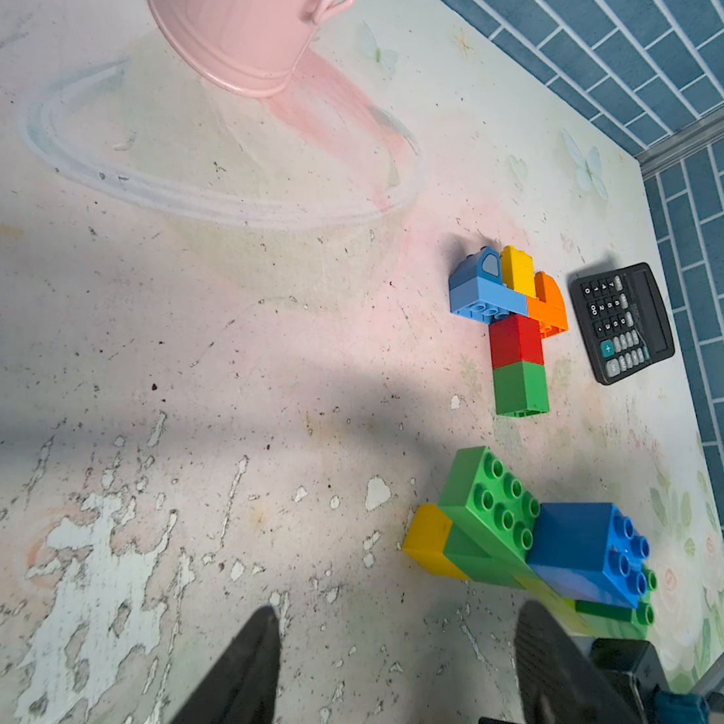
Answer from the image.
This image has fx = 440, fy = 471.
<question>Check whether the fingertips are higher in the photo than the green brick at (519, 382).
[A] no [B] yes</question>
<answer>A</answer>
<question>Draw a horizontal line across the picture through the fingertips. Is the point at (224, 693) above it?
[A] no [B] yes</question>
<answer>A</answer>
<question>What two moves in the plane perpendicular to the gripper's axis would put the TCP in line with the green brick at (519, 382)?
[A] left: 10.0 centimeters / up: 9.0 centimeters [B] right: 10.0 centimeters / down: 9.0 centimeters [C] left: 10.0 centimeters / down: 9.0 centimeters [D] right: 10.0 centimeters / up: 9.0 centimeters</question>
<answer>B</answer>
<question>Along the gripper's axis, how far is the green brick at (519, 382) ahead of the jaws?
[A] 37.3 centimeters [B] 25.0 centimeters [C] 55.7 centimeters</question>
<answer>B</answer>
